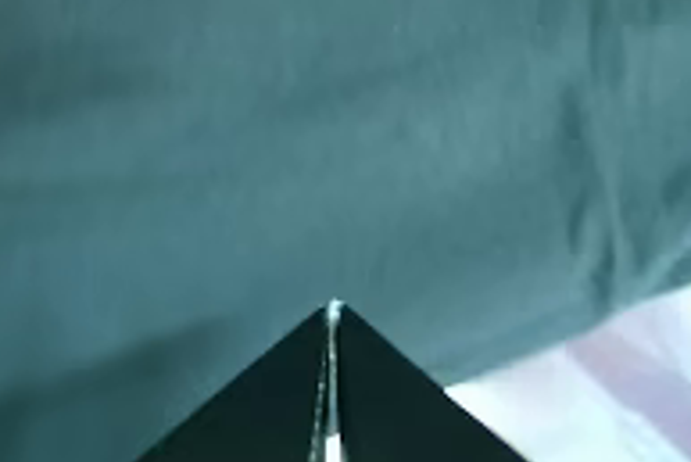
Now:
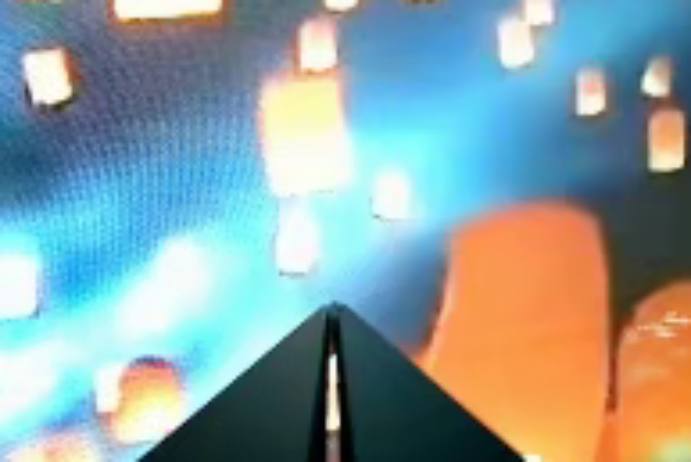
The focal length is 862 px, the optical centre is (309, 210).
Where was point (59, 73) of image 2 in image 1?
out of view
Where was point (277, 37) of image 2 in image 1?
out of view
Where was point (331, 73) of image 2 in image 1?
out of view
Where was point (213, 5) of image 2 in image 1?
out of view
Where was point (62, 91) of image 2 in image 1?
out of view
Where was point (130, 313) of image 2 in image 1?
out of view
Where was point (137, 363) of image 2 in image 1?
out of view
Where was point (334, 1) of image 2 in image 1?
out of view
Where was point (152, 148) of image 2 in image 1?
out of view
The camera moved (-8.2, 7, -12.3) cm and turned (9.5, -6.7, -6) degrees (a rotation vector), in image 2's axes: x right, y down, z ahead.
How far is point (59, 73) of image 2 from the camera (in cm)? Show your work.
Same point in image 1: out of view, so can't triangulate
Depth by eye ~ 28.4 cm
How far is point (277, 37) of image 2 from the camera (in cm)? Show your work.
Same point in image 1: out of view, so can't triangulate
Depth by eye ~ 30.0 cm
